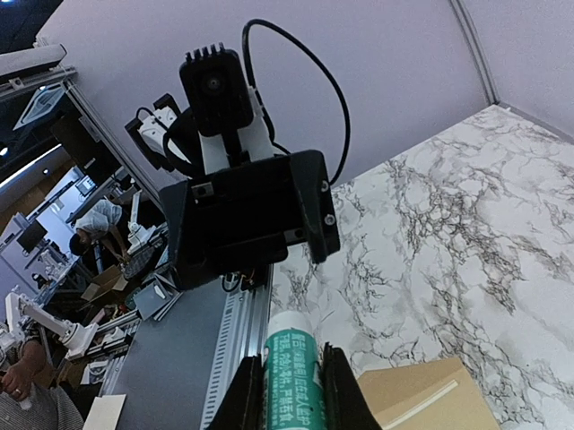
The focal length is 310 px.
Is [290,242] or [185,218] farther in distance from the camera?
[290,242]

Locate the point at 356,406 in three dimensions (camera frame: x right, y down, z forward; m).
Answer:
(0.019, 0.047, 0.064)

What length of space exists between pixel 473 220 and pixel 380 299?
0.212 m

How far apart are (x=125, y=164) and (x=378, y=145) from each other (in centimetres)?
73.1

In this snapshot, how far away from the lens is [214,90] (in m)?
0.175

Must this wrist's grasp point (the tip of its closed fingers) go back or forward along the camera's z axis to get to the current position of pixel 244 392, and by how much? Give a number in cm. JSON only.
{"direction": "back", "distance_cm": 2.2}

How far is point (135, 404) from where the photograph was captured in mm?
564

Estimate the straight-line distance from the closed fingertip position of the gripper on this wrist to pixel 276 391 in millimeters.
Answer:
19

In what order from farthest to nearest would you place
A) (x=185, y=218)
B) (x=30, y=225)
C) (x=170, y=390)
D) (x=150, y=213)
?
(x=30, y=225)
(x=150, y=213)
(x=170, y=390)
(x=185, y=218)

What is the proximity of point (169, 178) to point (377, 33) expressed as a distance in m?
0.706

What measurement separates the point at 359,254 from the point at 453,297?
218mm

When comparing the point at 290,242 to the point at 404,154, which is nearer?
the point at 290,242

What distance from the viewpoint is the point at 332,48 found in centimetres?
69.2

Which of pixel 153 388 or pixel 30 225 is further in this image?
pixel 30 225

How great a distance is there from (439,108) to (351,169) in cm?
31.8

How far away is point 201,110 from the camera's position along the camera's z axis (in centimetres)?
18.1

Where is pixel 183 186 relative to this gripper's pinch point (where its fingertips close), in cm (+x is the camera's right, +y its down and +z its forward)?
(-6.0, -6.8, 8.9)

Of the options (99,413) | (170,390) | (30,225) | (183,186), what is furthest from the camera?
(30,225)

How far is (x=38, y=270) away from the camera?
272.8cm

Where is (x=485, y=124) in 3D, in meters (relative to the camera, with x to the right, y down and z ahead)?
(0.513, -0.221, 0.634)

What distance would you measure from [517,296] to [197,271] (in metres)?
0.398

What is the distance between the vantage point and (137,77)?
0.719 m

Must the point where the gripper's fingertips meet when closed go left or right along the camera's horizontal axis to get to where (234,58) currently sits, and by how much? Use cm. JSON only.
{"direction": "left", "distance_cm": 2.8}

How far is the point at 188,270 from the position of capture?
0.145 m

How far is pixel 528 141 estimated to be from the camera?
498mm

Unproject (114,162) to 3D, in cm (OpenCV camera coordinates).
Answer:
(-59.3, -18.2, 99.4)

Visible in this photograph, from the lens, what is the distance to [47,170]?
3885 millimetres
